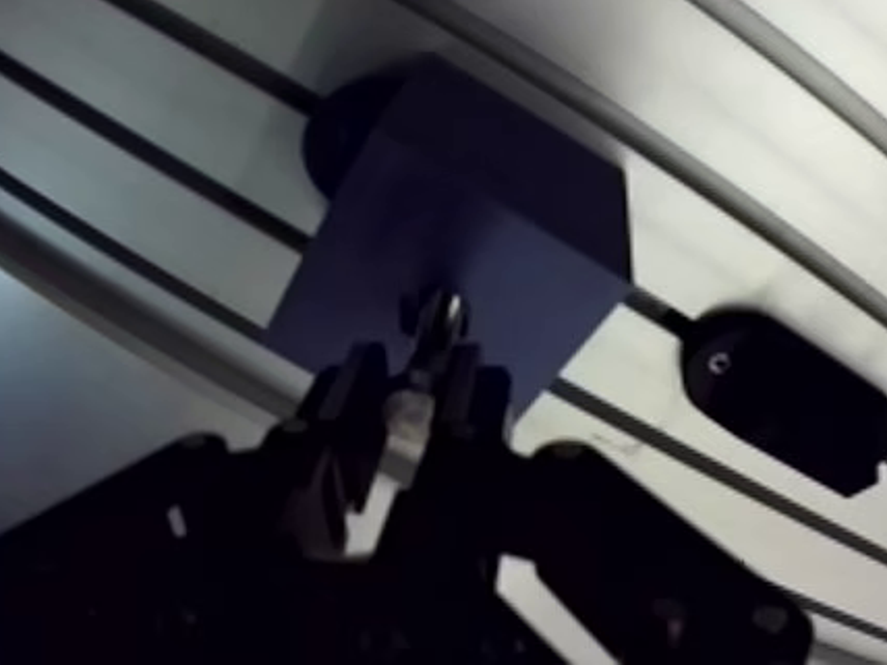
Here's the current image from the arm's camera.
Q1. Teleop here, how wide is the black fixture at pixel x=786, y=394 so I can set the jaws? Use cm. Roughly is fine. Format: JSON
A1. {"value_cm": 4}

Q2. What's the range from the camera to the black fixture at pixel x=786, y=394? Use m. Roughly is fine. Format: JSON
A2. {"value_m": 0.29}

